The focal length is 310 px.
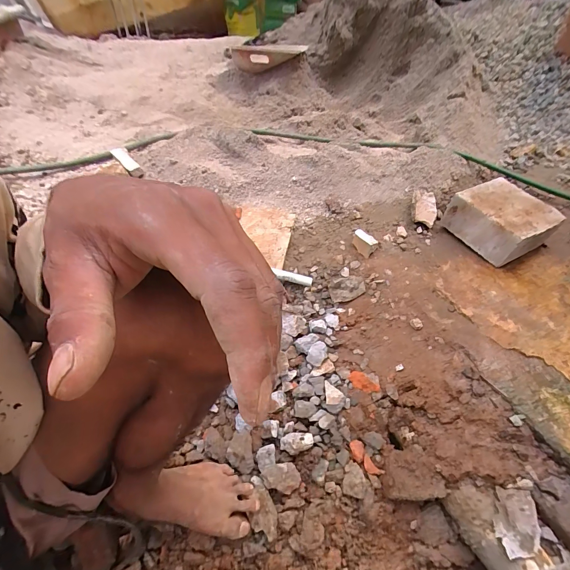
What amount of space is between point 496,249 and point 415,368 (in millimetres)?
395

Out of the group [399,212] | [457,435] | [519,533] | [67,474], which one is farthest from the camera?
[399,212]

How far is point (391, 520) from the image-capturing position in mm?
532

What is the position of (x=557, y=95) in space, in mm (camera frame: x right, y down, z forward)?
(1327, -921, 1522)

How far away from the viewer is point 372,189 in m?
0.94

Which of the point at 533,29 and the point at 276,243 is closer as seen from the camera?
the point at 276,243

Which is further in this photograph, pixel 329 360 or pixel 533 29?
pixel 533 29

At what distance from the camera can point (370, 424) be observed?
0.58 m

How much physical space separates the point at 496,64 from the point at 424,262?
57.11 inches

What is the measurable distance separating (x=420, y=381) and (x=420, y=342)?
91mm

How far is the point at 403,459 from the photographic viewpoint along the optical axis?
0.55m

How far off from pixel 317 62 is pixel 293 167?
3.459 feet

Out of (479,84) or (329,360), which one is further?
(479,84)

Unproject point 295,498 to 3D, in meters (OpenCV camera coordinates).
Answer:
(0.017, 0.363, 0.528)

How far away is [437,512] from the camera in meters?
0.54

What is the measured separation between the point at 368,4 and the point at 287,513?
2.07 meters

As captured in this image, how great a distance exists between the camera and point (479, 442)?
53.5cm

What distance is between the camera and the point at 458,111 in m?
1.17

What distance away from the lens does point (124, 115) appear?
4.507 ft

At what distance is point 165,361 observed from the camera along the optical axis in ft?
0.71

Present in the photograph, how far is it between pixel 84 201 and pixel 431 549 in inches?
27.77

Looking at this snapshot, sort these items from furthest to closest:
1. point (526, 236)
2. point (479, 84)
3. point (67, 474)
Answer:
point (479, 84) > point (526, 236) > point (67, 474)

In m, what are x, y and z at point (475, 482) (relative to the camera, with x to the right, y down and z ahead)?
(0.317, 0.328, 0.513)
